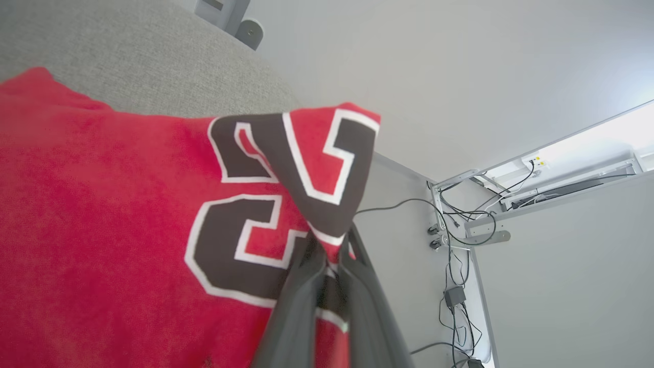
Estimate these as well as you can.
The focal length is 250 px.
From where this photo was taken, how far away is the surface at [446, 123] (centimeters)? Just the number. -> 77.1
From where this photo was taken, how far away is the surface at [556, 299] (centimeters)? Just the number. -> 78.0
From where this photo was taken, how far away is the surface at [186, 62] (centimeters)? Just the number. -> 24.4
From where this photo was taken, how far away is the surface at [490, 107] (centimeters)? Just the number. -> 70.9
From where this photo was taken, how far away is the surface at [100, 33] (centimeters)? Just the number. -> 19.8
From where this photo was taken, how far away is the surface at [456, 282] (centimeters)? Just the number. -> 100.8
